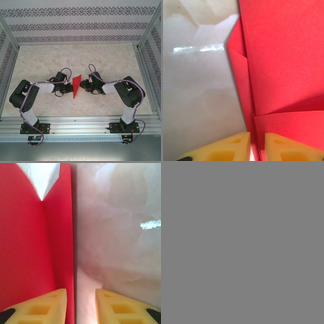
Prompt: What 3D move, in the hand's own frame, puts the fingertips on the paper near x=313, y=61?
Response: Right by 3.1 cm; up by 4.1 cm; forward by 1.8 cm.

